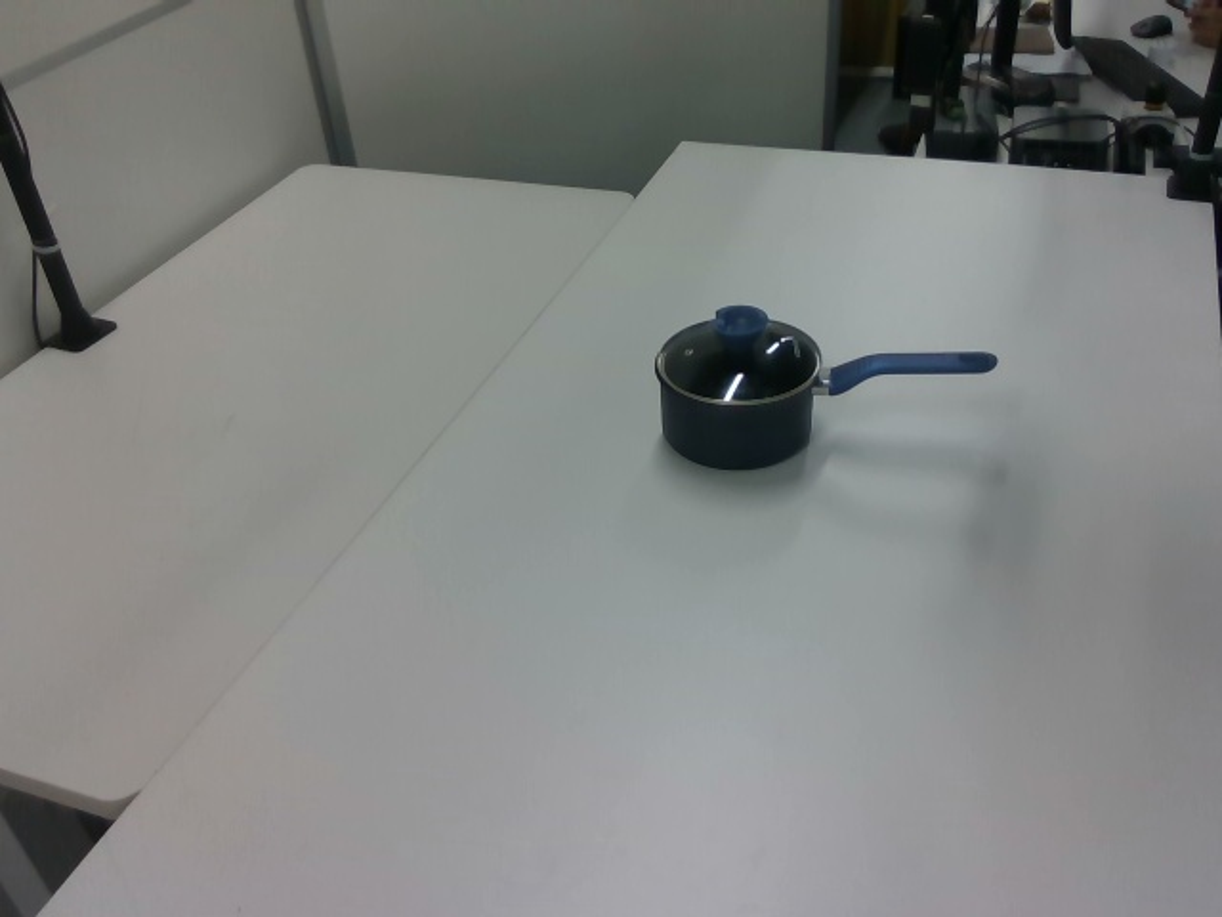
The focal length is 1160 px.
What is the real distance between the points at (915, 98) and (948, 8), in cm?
7.4
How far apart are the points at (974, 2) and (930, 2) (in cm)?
10.0
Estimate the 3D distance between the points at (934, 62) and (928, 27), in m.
0.028
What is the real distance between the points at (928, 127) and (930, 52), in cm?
7.4
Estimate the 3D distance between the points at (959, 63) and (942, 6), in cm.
11.0
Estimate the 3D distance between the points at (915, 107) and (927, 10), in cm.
7.8
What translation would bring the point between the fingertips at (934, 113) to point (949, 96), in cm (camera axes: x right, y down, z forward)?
2.2, -2.4, 2.8
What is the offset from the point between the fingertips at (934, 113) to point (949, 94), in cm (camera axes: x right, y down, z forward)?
2.2, -2.6, 2.7
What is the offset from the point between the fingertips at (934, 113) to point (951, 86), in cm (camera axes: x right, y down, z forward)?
2.2, -3.1, 2.2
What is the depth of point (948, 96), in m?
1.085
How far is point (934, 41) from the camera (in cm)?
95.2
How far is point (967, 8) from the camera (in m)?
1.002
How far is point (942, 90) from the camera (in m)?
1.085
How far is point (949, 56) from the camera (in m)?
0.984
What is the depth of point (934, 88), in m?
0.974
